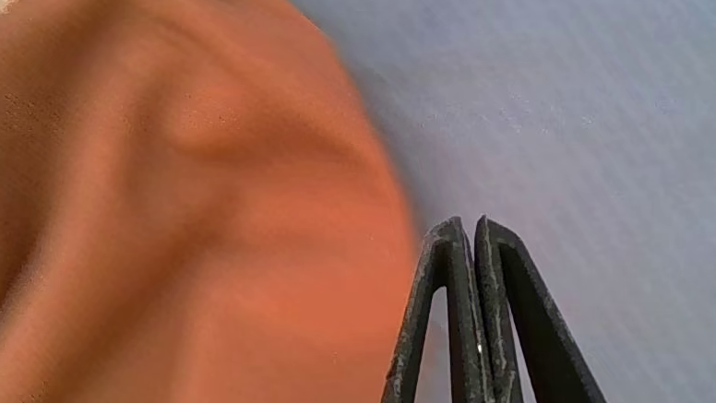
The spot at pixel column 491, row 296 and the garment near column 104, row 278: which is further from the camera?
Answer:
The garment near column 104, row 278
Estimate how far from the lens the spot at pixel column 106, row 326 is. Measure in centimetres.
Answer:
18.3 centimetres
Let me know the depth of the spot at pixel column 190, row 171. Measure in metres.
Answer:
0.185 metres
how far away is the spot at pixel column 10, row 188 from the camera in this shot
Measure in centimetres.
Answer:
17.9 centimetres
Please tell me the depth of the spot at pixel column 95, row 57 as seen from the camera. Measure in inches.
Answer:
7.2 inches
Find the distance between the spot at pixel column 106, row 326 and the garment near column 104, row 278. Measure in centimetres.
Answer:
1.5 centimetres
